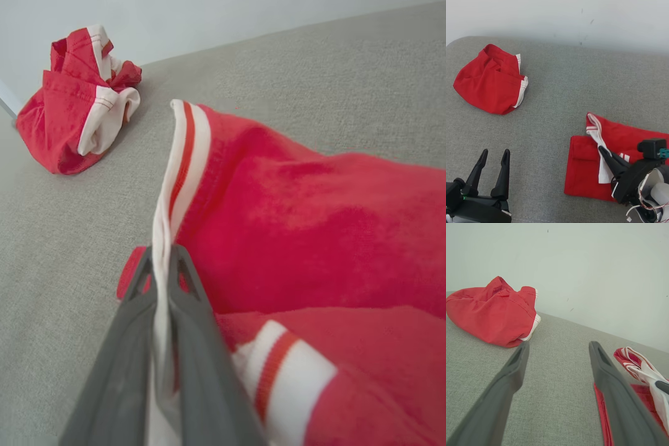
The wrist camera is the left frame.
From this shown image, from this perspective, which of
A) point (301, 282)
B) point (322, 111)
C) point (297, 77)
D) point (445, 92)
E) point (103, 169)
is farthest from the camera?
point (103, 169)

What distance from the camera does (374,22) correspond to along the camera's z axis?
26.7 cm

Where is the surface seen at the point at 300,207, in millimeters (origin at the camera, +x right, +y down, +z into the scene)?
(30, -6, 129)

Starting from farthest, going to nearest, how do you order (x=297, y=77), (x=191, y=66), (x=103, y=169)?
(x=191, y=66) → (x=103, y=169) → (x=297, y=77)

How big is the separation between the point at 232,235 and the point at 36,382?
179mm

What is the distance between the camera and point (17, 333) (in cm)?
21.8

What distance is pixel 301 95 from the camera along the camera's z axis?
23.7 centimetres

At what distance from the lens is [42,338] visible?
20.2 cm

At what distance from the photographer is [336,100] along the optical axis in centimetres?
21.8

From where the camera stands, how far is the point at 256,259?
0.415 feet

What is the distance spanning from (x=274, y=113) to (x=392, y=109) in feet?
0.242

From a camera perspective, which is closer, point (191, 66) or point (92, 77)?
point (92, 77)

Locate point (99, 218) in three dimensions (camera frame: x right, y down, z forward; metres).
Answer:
(-0.106, -0.005, 0.250)

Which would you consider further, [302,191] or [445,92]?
[445,92]

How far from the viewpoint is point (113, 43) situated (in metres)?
0.627

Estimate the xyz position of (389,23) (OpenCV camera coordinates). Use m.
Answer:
(0.124, -0.150, 0.256)

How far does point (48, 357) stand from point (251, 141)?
0.194m

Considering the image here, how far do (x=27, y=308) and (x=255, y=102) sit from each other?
0.251 m

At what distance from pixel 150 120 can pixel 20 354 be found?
0.812 ft

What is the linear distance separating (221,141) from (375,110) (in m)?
0.121

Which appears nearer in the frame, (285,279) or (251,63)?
(285,279)

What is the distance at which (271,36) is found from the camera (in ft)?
1.102

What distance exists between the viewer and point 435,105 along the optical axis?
0.607 feet
